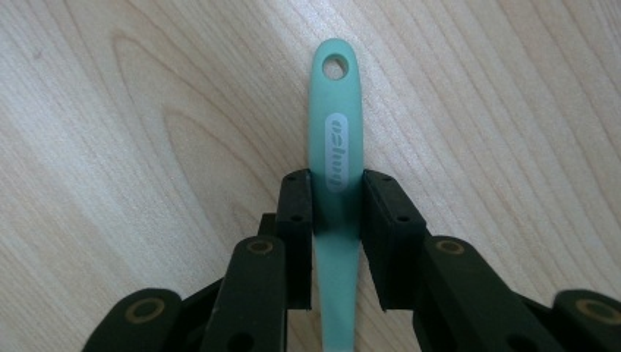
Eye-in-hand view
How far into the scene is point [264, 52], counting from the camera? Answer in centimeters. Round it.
Depth: 10 cm.

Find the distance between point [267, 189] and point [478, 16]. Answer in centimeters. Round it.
approx 9 cm

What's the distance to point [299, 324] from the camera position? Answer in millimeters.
The camera is 121 mm from point [299, 324].

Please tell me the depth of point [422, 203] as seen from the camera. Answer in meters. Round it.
About 0.11 m.

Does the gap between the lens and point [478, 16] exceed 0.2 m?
No

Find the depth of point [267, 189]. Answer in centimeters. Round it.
Looks like 11 cm.

